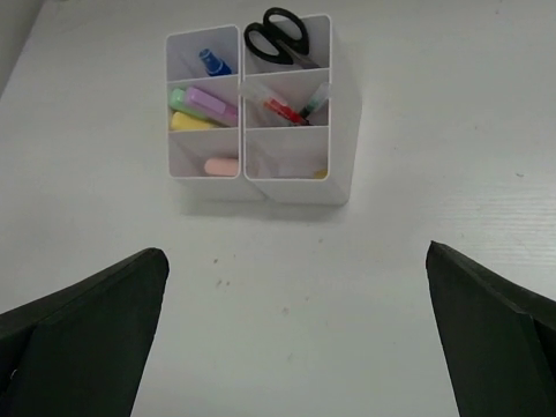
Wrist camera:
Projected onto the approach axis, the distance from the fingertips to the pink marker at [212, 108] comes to 31.6 centimeters.
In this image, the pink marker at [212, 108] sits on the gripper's left.
